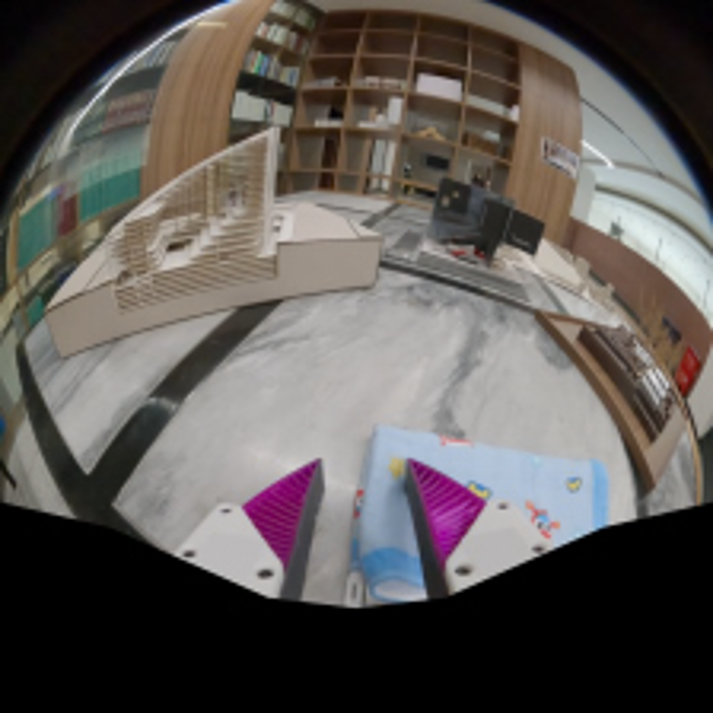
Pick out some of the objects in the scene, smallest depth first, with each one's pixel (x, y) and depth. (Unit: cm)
light blue folded cloth: [564, 498], 16.7 cm
white architectural model: [214, 237], 29.1 cm

